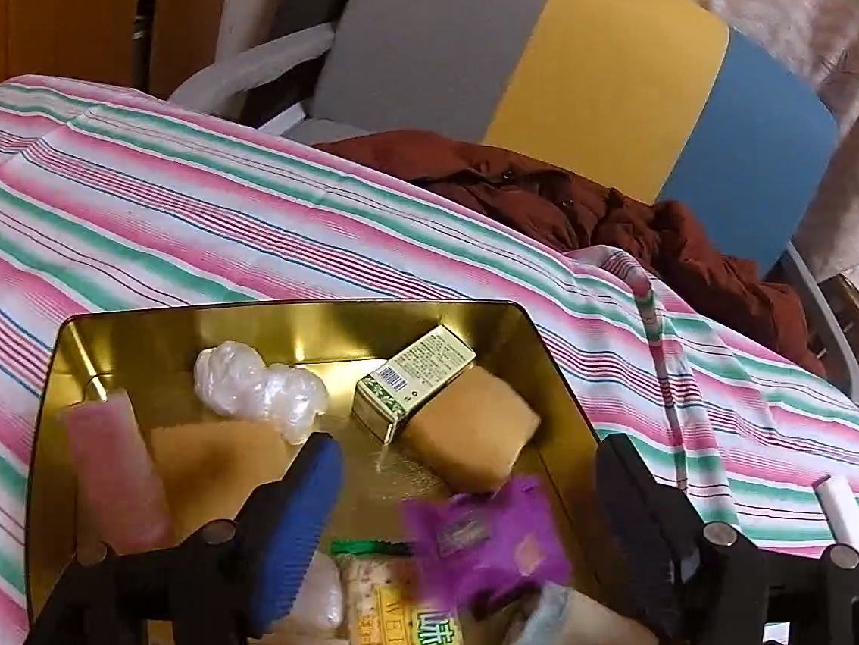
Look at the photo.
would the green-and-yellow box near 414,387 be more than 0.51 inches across yes
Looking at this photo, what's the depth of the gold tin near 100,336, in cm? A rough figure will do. 19 centimetres
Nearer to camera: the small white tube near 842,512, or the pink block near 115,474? the pink block
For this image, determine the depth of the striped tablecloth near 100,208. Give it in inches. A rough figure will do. 11 inches
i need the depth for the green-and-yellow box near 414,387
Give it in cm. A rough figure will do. 25 centimetres
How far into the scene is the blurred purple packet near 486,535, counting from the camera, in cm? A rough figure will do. 18 centimetres
